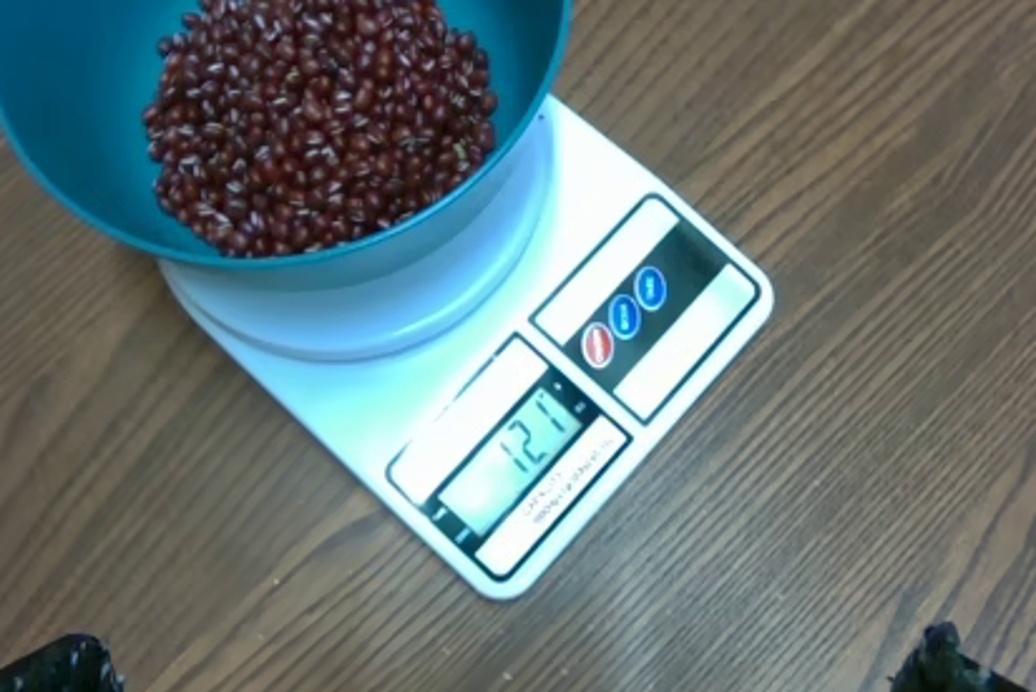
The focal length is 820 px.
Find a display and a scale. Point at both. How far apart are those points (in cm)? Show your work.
Display: pixel (539, 431), depth ≈ 28.0 cm
Scale: pixel (494, 376), depth ≈ 28.2 cm
Offset across the image ≈ 2.4 cm
Depth offset = 28.2 - 28.0 = 0.2 cm
Straight-line distance = sqrt(offset across the image^2 + depth offset^2) = sqrt(2.4^2 + 0.2^2) = 2.4 cm
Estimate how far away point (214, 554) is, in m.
0.290
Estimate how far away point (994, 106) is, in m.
0.327
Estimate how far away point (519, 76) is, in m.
0.270
